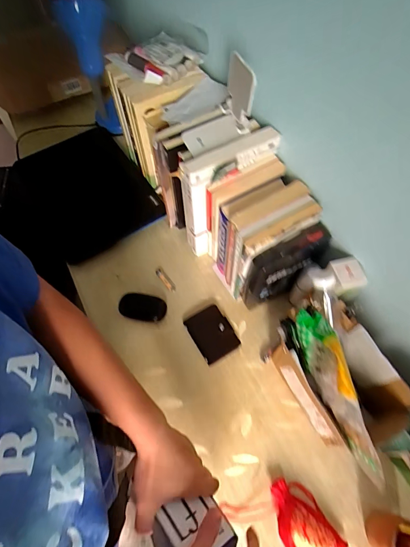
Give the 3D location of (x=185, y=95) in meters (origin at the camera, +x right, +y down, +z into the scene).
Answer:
(-0.037, -0.332, 0.612)

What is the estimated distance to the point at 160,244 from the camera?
0.734 metres

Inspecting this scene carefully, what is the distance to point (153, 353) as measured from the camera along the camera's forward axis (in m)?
0.619

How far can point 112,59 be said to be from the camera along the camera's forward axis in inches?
24.39

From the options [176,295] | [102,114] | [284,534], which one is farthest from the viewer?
[102,114]

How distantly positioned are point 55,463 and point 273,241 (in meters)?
0.397

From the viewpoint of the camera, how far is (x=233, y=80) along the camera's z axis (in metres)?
0.518

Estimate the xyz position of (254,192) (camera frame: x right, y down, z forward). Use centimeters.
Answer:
(8.6, -14.0, 56.7)

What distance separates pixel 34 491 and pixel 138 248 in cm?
51.9

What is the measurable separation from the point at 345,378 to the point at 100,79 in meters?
0.904

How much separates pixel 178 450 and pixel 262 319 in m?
0.312

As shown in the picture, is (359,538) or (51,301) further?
(359,538)

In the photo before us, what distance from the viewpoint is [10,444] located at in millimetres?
257

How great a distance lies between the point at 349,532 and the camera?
49.3 centimetres

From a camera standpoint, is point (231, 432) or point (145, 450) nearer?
point (145, 450)

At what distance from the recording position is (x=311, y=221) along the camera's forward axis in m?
0.537

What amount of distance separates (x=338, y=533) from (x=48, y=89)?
1210 mm

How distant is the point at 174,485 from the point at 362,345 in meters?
0.325

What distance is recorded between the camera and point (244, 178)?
1.819ft

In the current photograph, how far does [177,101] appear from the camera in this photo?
61.1 centimetres

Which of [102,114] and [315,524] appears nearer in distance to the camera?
[315,524]

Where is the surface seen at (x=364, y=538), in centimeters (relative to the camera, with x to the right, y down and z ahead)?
(24.2, 40.1, 48.6)

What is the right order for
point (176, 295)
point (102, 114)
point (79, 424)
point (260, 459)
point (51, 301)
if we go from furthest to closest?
1. point (102, 114)
2. point (176, 295)
3. point (260, 459)
4. point (51, 301)
5. point (79, 424)
